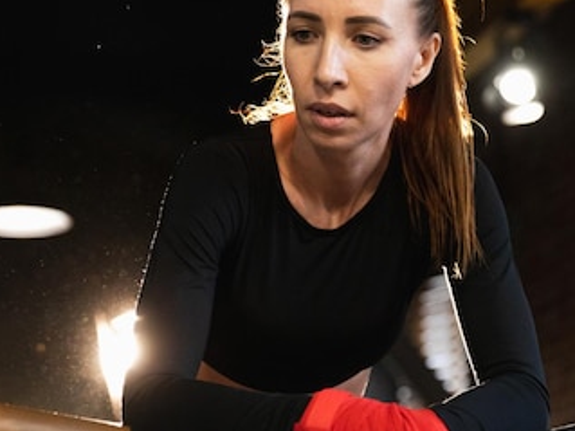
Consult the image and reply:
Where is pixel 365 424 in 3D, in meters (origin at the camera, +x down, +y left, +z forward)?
(0.17, -0.06, 1.23)

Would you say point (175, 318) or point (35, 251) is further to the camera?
point (35, 251)

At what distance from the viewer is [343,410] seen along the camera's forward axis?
125 cm

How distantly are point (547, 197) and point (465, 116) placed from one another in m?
3.33

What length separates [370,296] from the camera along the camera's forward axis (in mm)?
1426

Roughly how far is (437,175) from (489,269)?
0.33ft

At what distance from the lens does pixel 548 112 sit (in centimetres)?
478

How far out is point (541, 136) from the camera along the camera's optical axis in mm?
4833

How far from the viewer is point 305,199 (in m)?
1.42

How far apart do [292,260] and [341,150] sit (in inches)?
4.3

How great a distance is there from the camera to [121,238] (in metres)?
3.66

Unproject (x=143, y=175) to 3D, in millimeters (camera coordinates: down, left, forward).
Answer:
(-101, 369, 3901)

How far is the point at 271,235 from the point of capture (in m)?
1.40

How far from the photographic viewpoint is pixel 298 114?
1.39m

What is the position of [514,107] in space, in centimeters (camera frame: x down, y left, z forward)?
(-32, -67, 452)

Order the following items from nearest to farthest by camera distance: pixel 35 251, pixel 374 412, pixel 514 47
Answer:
pixel 374 412 → pixel 35 251 → pixel 514 47

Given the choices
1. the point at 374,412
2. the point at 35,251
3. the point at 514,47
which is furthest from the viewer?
the point at 514,47

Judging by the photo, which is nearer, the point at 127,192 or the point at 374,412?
the point at 374,412

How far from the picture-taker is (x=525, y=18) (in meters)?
4.31

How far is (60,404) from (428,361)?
1.85 meters

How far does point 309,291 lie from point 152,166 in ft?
8.41

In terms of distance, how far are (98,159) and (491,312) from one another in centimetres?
264

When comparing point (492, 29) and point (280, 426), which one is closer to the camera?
point (280, 426)
